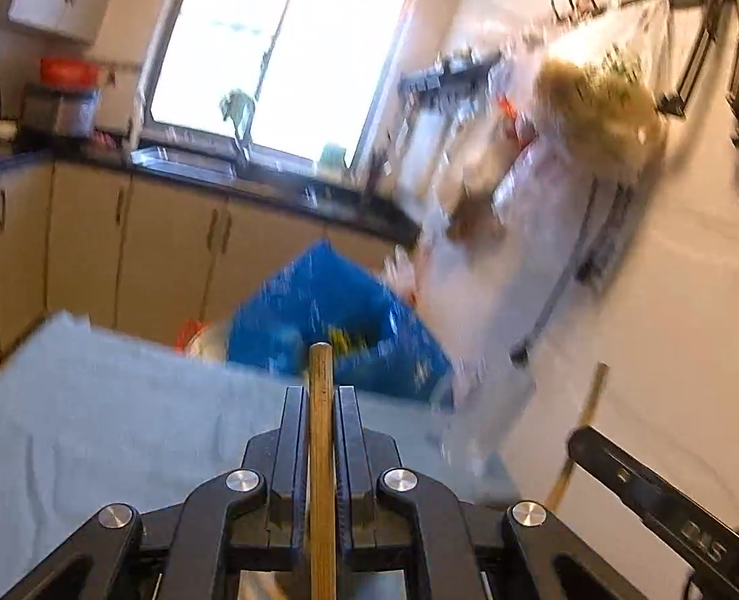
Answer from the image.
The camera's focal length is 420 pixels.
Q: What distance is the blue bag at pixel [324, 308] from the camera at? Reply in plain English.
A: Looks like 85.7 cm.
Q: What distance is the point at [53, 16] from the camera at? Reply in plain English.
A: Looks like 97.8 cm.
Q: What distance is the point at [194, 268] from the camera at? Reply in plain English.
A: Looks like 141.9 cm.
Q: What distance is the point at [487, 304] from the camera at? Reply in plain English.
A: Looks like 97.1 cm.
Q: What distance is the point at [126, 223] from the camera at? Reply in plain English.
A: Looks like 130.4 cm.
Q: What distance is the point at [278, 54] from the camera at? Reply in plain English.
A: Looks like 172.2 cm.
